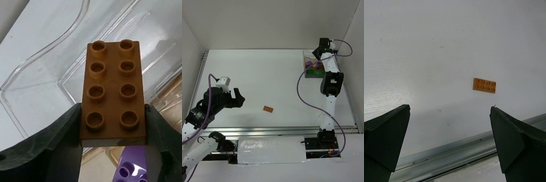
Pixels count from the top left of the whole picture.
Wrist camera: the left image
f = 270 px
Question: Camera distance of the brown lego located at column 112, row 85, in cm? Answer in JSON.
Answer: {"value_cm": 14.6}

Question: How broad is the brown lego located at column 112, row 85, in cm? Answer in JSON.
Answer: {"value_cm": 3.2}

